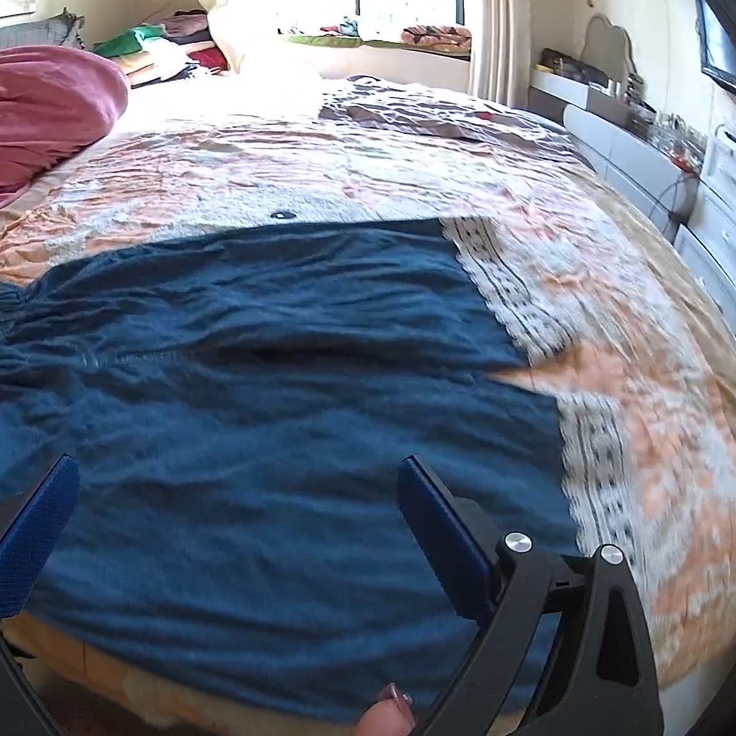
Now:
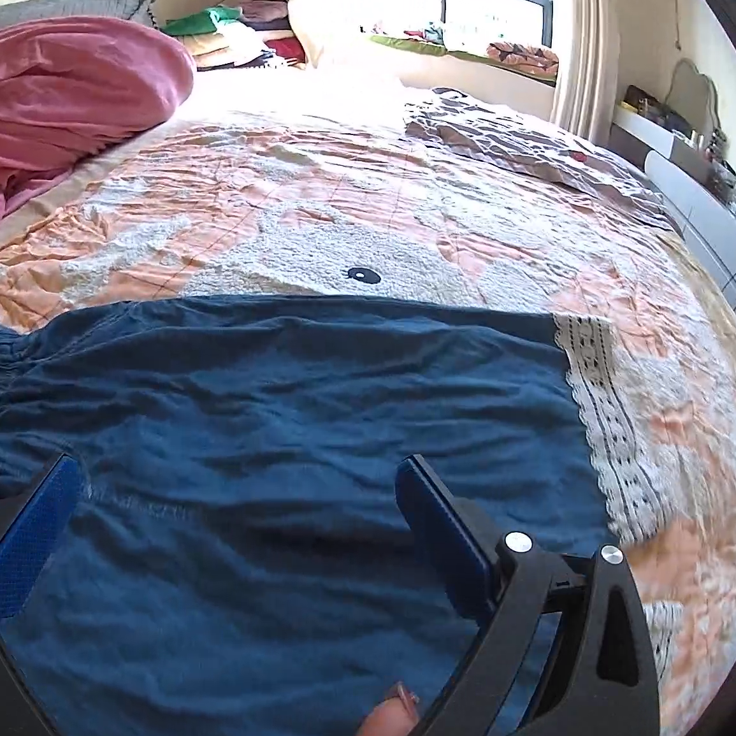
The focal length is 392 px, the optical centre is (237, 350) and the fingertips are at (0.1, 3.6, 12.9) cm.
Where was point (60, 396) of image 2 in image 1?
[65, 311]
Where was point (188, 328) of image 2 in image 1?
[155, 255]
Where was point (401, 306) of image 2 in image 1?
[310, 226]
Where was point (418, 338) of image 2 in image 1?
[325, 240]
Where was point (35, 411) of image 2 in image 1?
[46, 325]
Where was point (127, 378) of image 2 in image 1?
[113, 295]
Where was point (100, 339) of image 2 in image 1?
[88, 273]
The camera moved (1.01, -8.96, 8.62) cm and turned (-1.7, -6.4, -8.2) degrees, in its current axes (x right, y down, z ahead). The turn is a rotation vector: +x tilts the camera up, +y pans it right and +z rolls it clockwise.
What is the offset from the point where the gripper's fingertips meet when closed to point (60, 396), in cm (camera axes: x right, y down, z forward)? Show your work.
Match in image 1: (65, 311)
Lens distortion: too large to triangulate
Depth ~ 23.3 cm
Right of the camera ~ -11.5 cm
Down from the camera ~ 3.0 cm
From the fingertips = (right, down, depth) - fingertips = (-11.5, 3.0, 23.3) - (0.1, 3.6, 12.9) = (-11.6, -0.6, 10.4) cm
If I closed now, would that point be between the fingertips? no
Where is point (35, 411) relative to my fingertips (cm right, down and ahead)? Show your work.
Match in image 1: (46, 325)
Lens distortion: too large to triangulate
Depth ~ 22.6 cm
Right of the camera ~ -13.1 cm
Down from the camera ~ 3.9 cm
From the fingertips = (right, down, depth) - fingertips = (-13.1, 3.9, 22.6) - (0.1, 3.6, 12.9) = (-13.2, 0.3, 9.7) cm
If I closed now, would that point be between the fingertips? no
